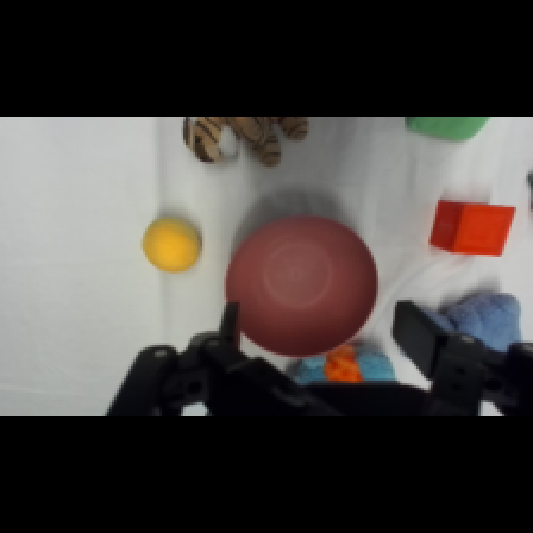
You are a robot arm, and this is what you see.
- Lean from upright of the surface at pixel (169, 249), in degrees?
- 76 degrees.
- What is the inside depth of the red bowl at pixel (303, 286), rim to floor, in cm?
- 4.8 cm.
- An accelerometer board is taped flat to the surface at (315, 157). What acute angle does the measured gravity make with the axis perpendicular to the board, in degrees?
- 0 degrees.
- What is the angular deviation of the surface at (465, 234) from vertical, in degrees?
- 89 degrees.
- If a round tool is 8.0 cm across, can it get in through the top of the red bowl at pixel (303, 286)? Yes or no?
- Yes.
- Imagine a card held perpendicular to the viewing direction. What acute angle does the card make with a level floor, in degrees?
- 15 degrees.
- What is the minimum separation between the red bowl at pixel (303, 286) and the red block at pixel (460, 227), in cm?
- 8.3 cm.
